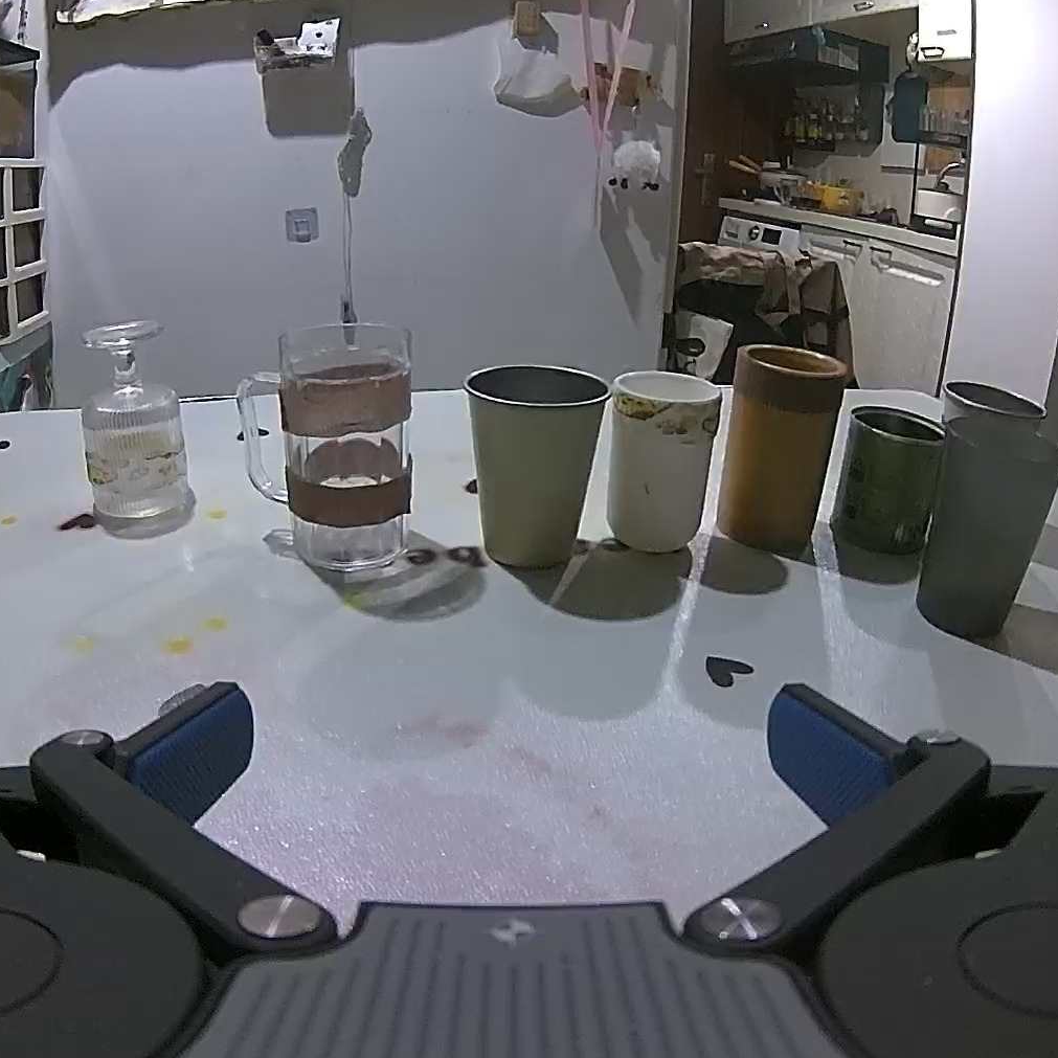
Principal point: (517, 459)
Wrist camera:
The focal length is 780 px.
Question: pos of the grey tumbler relative to cam, x right, y down, z forward, in m
Answer: (0.256, 0.010, 0.361)

